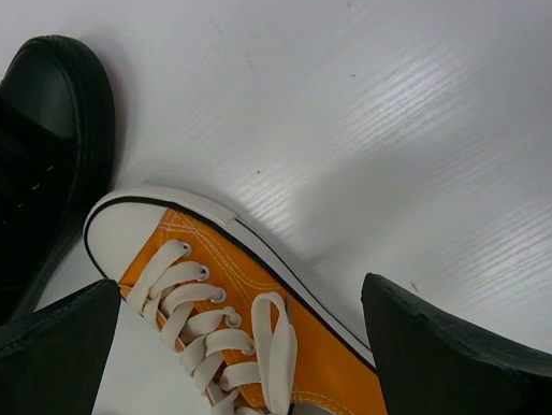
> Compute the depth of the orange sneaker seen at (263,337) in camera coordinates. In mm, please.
about 220 millimetres
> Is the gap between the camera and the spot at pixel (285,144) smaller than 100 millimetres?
no
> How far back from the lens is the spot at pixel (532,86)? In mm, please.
about 226 millimetres
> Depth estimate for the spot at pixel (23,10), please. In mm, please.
about 298 millimetres
